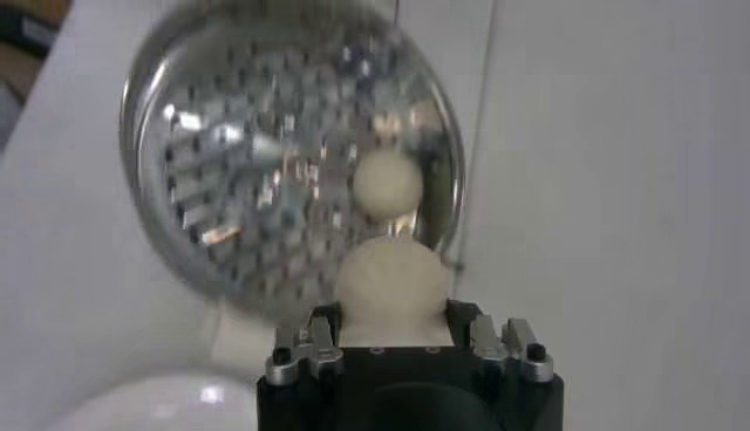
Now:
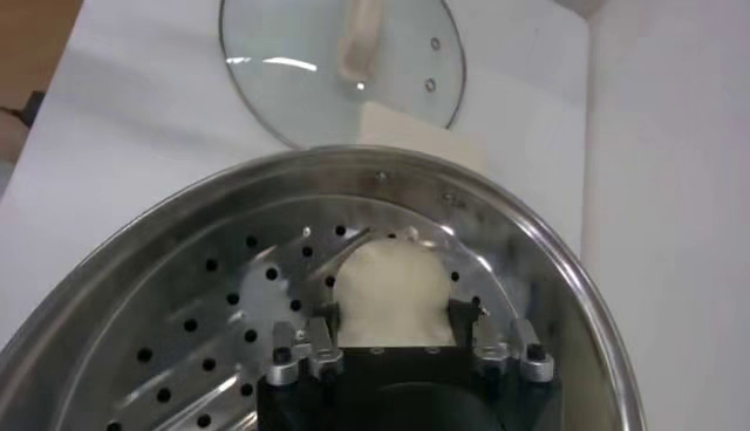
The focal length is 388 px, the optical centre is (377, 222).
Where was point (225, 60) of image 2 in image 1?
out of view
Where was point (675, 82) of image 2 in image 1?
[537, 32]
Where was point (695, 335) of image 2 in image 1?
[530, 188]
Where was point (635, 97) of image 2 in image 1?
[515, 44]
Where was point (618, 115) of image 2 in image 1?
[504, 57]
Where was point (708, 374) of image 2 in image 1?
[533, 208]
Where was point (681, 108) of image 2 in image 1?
[538, 49]
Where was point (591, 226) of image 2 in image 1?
[481, 134]
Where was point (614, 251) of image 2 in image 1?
[493, 148]
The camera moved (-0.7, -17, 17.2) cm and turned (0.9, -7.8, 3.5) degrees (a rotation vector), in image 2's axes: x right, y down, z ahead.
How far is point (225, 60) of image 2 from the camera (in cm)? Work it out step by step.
Same point in image 1: out of view, so can't triangulate
Depth by eye ≈ 39.2 cm
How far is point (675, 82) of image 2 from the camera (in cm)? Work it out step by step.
Same point in image 1: (537, 32)
Lens distortion: small
Corrected for the turn = (537, 32) rotated by (-0.9, 7.8, -3.5) degrees = (588, 15)
Disparity in x = 588 - 675 = -87 px
Pixels from centre = 588 - 377 = 211 px
Depth = (focal length * move right - pixels from centre * move ahead) / disparity = (388 * (-0.7) - 211 * 17.2) / (-87) = (-271.6 - 3629.2) / (-87) = -3900.8 / (-87) = 44.8 cm
